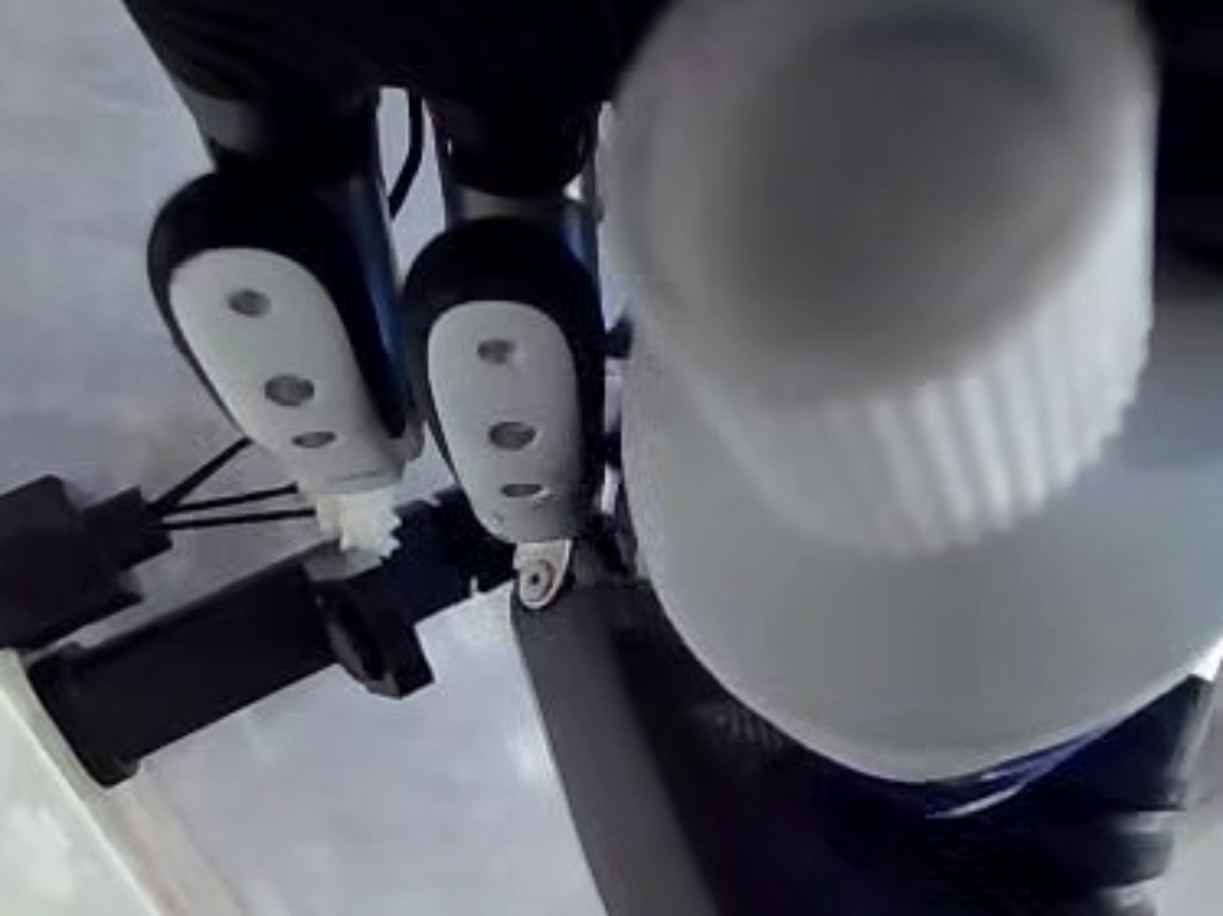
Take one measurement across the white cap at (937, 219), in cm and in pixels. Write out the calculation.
Physical size ≈ 3.0 cm
Endpoints: (616, 219), (1149, 219)
Size in pixels = 1149 − 616 = 533 px
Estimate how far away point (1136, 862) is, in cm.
11.5
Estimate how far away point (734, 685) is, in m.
0.074
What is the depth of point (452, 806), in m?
0.432
